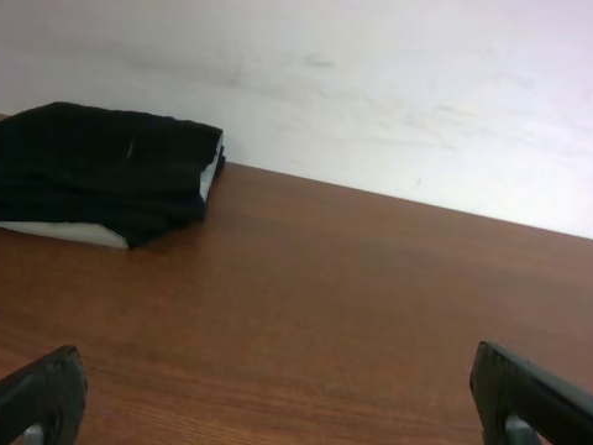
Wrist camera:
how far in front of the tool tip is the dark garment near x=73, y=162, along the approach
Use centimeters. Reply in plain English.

In the pointing direction, the distance still to close between the jaws and the dark garment is 33.6 centimeters.

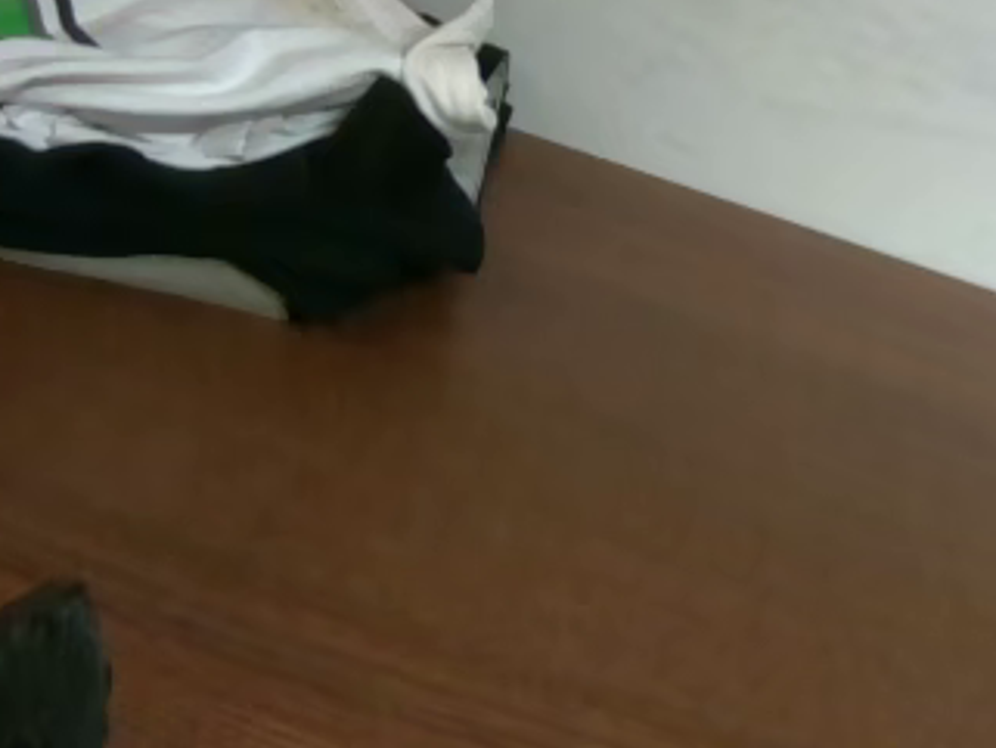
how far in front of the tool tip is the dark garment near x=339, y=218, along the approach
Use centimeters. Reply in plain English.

In the pointing direction, the distance still to close between the jaws and the dark garment is 29.1 centimeters.

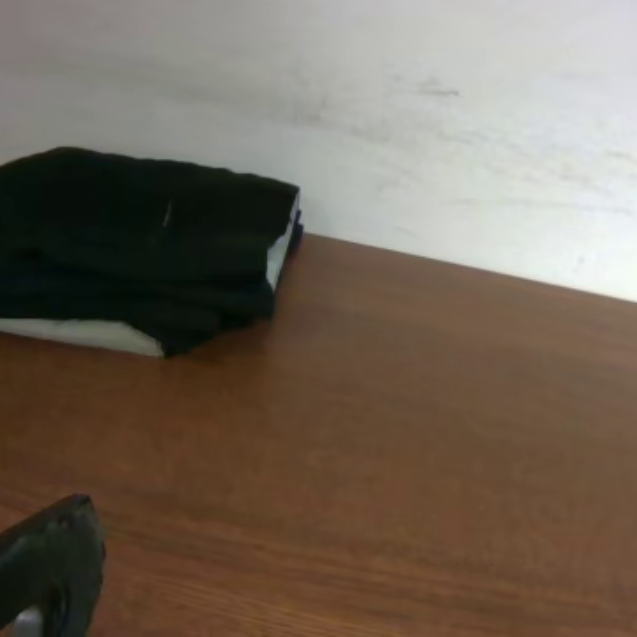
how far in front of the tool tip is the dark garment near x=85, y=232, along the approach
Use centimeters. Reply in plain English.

In the pointing direction, the distance still to close between the jaws and the dark garment is 33.6 centimeters.

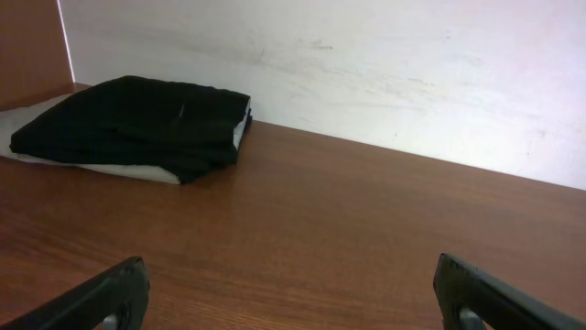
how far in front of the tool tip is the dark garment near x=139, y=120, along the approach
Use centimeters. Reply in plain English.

In the pointing direction, the distance still to close between the jaws and the dark garment is 33.6 centimeters.

